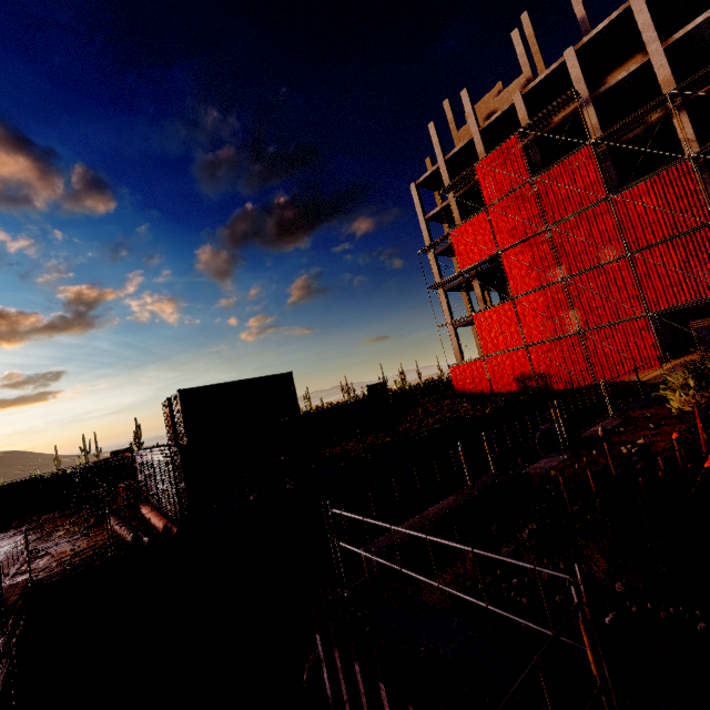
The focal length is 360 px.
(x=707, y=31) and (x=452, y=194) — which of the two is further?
(x=452, y=194)

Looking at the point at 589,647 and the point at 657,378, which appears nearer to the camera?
the point at 589,647

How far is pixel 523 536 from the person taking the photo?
6039 millimetres

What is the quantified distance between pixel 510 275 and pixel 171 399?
26074 mm

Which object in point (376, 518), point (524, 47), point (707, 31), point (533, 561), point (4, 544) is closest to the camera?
point (533, 561)

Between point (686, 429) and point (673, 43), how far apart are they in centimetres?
2653

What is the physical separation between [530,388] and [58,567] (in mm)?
29422

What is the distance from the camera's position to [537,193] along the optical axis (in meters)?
26.5

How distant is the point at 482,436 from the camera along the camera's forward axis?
70.7ft

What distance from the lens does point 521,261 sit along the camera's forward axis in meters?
28.0

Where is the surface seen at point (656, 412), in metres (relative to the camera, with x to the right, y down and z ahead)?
(10.68, 2.03, 12.59)

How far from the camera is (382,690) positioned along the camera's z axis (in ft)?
13.6

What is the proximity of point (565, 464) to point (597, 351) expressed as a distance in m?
21.3

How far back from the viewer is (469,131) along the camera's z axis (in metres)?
36.8

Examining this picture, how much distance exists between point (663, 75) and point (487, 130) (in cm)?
1277

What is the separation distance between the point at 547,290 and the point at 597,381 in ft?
24.3

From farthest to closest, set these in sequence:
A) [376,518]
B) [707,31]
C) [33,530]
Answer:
[707,31] → [33,530] → [376,518]

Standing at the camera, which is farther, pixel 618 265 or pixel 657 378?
pixel 618 265

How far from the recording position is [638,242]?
2375 cm

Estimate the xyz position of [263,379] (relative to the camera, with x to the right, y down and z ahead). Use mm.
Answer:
(-5068, 1382, 19656)

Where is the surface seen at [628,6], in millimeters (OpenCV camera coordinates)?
(17801, -22712, 23109)

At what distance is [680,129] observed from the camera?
66.1 feet

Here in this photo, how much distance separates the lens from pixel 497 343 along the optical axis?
30.4 meters
